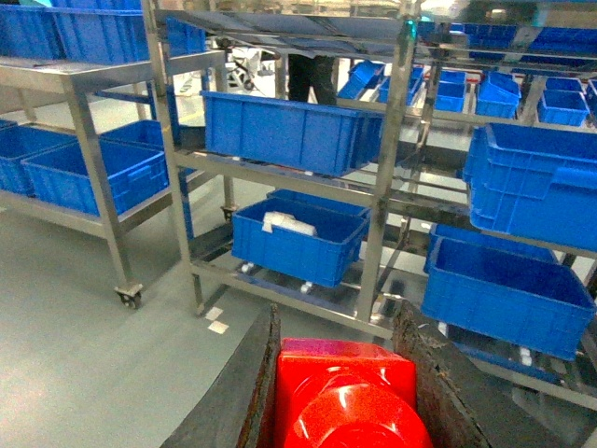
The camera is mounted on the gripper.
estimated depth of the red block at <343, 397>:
7.2 centimeters
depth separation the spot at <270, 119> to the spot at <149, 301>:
53.8 centimeters
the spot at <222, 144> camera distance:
112.2 centimeters
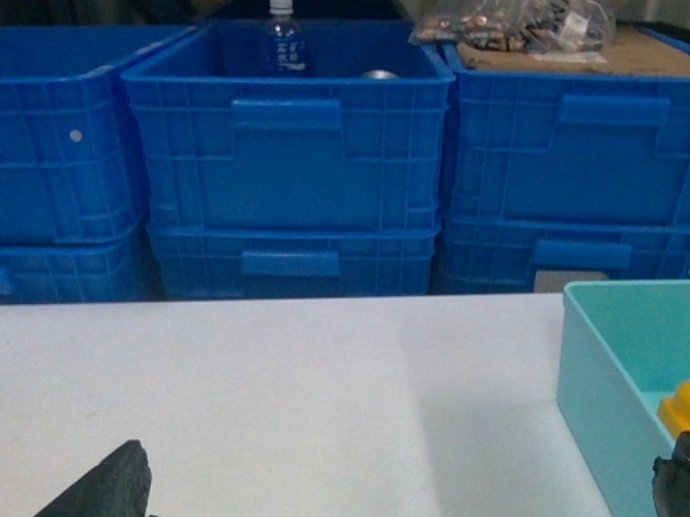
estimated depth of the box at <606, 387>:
37.9 centimeters
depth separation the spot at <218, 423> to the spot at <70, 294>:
16.5 centimeters
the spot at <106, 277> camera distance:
63.1 centimeters
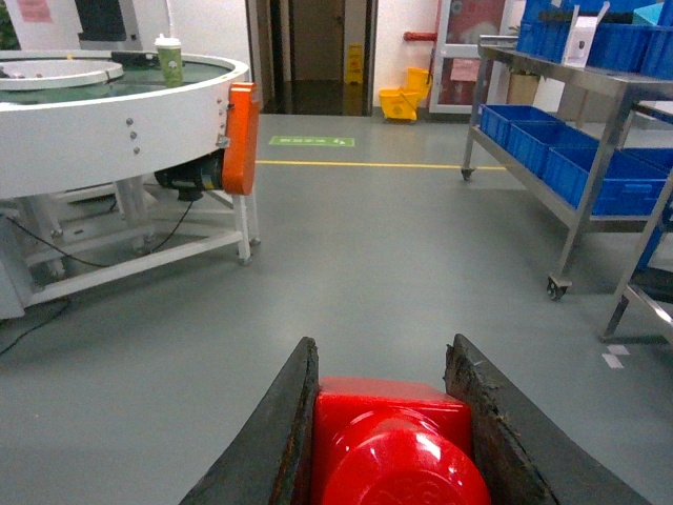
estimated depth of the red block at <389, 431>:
7.2 centimeters
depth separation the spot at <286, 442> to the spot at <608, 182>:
155.0 centimeters
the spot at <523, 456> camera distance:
6.4 centimeters
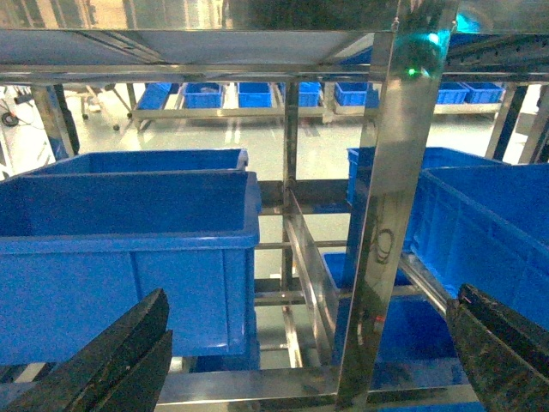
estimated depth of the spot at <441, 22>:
20.7 centimeters
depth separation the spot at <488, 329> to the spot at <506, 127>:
92.5 centimeters
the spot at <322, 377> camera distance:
43.9 centimeters
